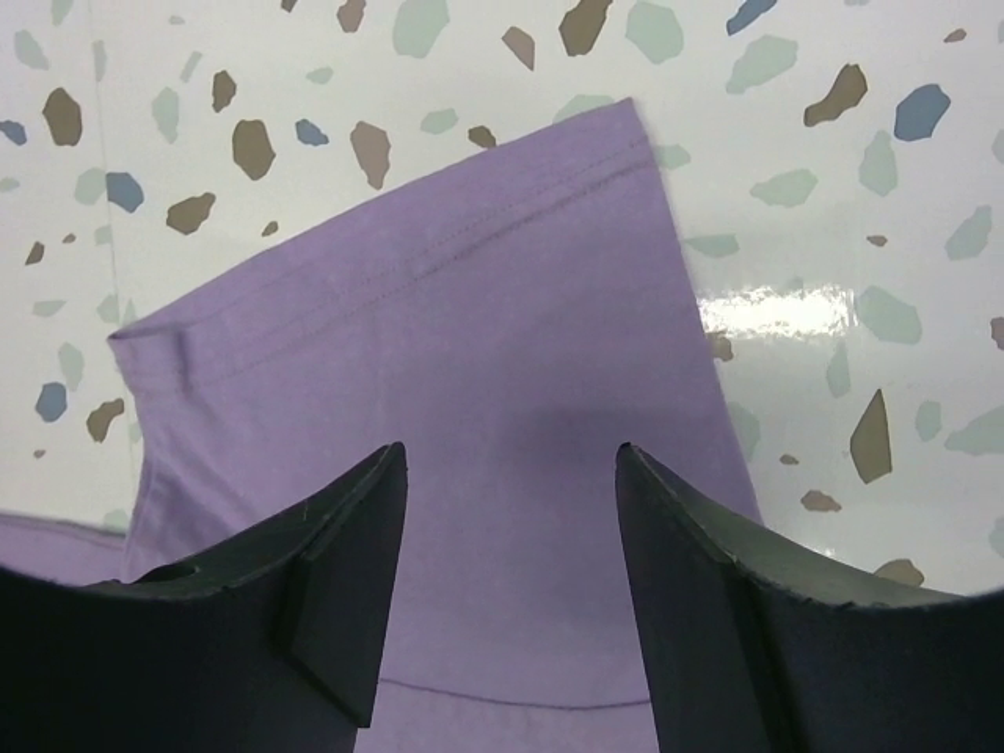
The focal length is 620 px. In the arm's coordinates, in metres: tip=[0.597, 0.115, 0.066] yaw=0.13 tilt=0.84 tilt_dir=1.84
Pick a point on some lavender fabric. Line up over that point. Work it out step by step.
Lavender fabric: at (493, 317)
Going straight down, the gripper lands at: (533, 437)
Offset right in the image ≈ -0.012 m
Offset up in the image ≈ 0.037 m
Image right, in the arm's axes = (cos(yaw), sin(yaw)) = (cos(0.13), sin(0.13)) = (0.992, 0.130)
Image up, in the arm's axes = (-sin(yaw), cos(yaw)) = (-0.130, 0.992)
Move = offset right × image right + offset up × image up = -0.012 × (0.992, 0.130) + 0.037 × (-0.130, 0.992) = (-0.017, 0.035) m
Goal = tip + move = (0.597, 0.115) + (-0.017, 0.035) = (0.580, 0.150) m
Distance to move = √((-0.017)² + 0.035²) = 0.039 m
Lined up already (within 0.02 m)? 0.039 ≥ 0.02, so no
